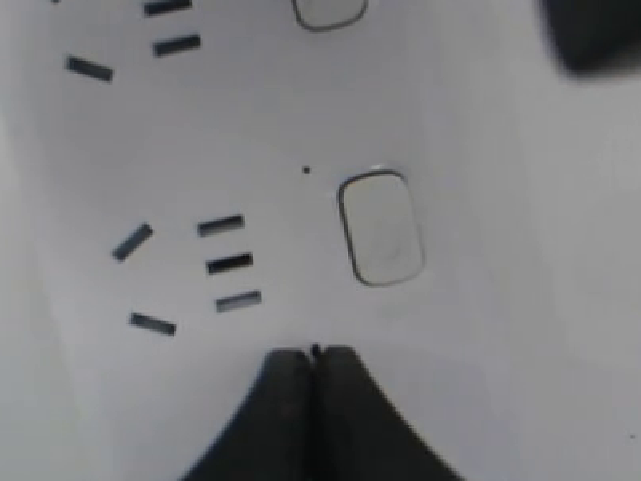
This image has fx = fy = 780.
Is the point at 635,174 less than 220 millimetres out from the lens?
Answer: yep
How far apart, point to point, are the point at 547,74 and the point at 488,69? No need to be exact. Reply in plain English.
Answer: They're about 11 millimetres apart.
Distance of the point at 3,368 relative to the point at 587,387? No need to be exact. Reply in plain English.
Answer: They're about 109 millimetres apart.
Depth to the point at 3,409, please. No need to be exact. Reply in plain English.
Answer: Looks like 147 millimetres.
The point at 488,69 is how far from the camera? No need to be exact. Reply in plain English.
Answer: 144 millimetres from the camera.
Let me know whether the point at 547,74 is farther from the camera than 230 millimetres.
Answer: nope
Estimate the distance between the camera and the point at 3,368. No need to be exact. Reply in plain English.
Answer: Depth: 146 millimetres.
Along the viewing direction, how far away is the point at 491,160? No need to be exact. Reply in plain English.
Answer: Around 146 millimetres.
